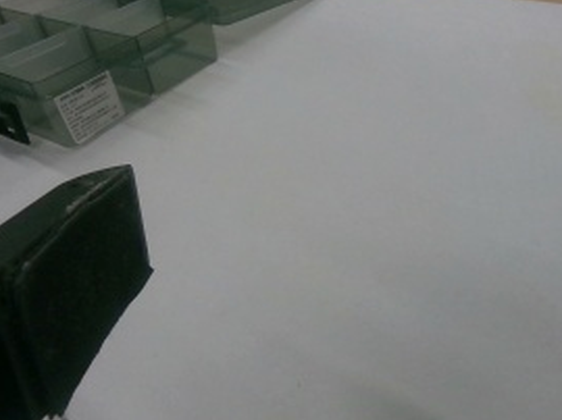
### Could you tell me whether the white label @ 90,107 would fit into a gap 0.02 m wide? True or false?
False

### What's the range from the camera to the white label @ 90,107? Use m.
0.247 m

